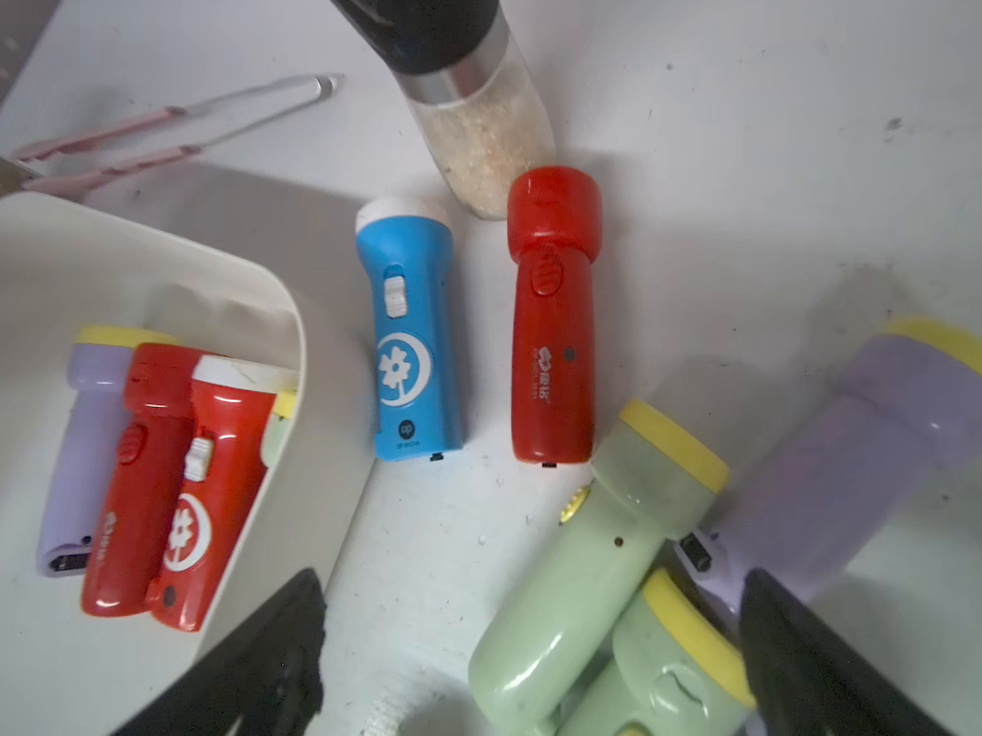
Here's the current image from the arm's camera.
Tapping the blue flashlight at pixel x=403, y=236 on its left side as the camera sees it: will that move the blue flashlight at pixel x=403, y=236 away from the red flashlight at pixel x=555, y=196?

no

Dragging a cursor across the photo from the left edge to the right edge, which would it pass first, the blue flashlight at pixel x=403, y=236 or the red flashlight at pixel x=555, y=196?

the blue flashlight

